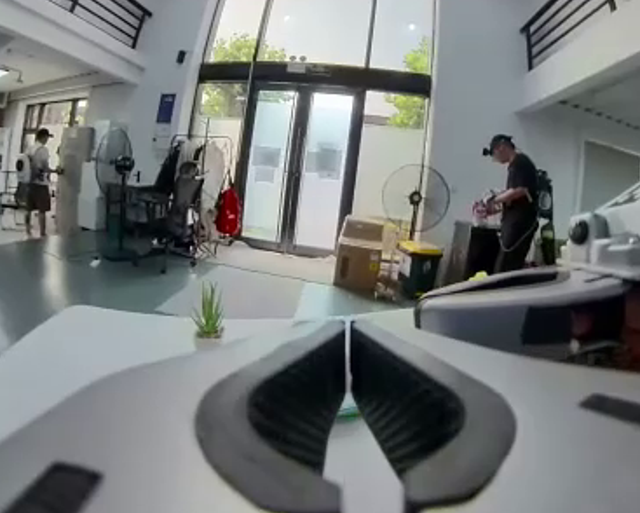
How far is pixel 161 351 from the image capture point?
1.520 feet

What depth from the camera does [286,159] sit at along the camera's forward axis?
3395mm

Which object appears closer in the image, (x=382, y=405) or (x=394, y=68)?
(x=382, y=405)

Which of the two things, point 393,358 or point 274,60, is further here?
point 274,60

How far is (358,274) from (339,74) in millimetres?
2626

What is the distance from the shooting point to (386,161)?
126.11 inches

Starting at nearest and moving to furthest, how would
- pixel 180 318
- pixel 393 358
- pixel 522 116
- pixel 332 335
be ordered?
pixel 393 358
pixel 332 335
pixel 180 318
pixel 522 116

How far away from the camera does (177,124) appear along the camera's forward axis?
10.466 ft

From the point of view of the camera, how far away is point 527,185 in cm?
177.8

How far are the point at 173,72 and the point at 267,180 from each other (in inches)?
87.29

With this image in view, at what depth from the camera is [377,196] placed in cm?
332.9

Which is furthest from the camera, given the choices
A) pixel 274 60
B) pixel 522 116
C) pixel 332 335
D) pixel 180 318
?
pixel 274 60

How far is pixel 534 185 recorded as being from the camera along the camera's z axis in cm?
175.5

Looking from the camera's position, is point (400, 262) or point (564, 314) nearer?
point (564, 314)

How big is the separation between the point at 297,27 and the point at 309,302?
12.128 ft

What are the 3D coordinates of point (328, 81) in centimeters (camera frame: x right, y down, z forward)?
(8.3, -232.6, 299.1)

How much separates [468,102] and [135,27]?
17.080 ft

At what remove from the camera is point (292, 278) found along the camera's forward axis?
2.932 meters

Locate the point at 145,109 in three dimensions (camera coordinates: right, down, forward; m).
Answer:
(-2.716, -2.068, 3.194)

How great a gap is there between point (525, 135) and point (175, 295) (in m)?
4.292

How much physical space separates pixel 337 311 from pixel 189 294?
1.293 metres

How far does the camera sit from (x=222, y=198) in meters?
3.194

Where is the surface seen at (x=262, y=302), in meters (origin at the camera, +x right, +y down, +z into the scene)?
(-0.500, 0.410, 2.332)
